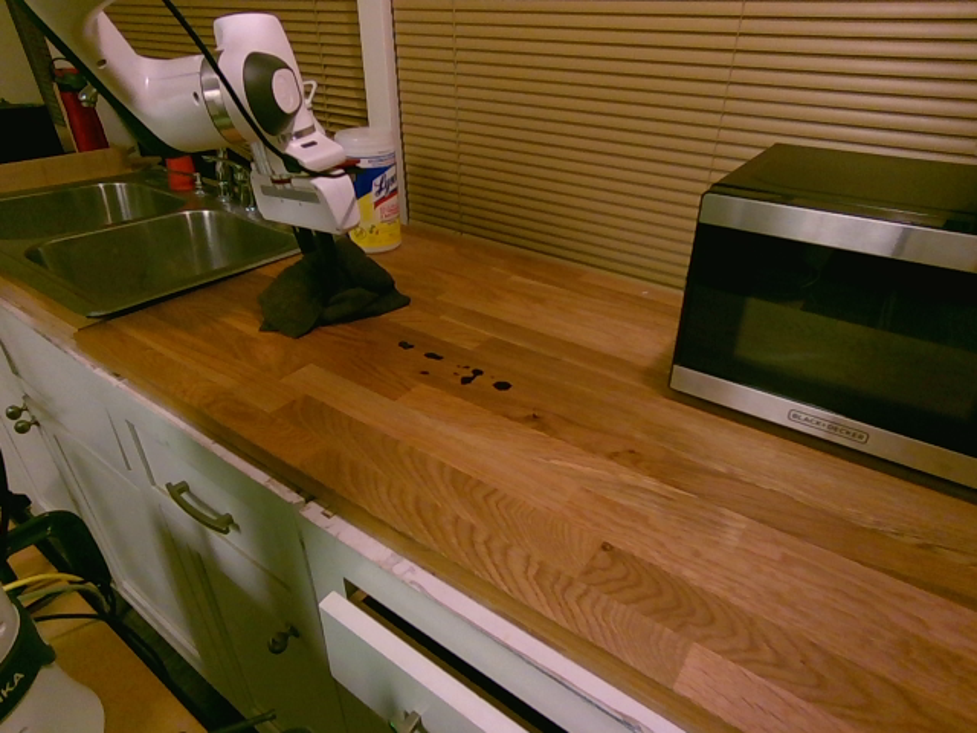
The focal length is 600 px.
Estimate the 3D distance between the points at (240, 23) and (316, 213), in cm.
21.7
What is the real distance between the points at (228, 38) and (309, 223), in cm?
22.4
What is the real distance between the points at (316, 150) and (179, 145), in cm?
15.1
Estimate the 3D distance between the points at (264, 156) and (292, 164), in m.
0.045
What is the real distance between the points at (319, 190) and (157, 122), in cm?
17.7
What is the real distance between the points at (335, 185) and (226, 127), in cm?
13.6
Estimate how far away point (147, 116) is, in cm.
62.7
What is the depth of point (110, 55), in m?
0.563
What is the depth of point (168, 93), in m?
0.623
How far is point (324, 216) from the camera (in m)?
0.760
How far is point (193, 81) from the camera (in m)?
0.619
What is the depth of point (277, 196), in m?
0.822
